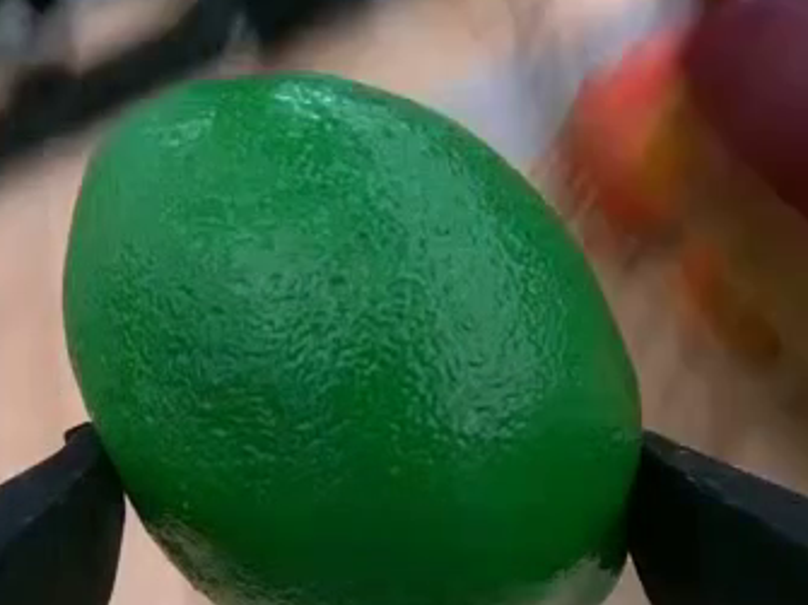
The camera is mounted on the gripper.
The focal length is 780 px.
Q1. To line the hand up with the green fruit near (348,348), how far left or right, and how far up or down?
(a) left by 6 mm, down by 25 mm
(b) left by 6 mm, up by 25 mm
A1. b

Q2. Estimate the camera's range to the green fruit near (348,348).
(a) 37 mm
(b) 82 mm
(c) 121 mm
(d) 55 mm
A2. b

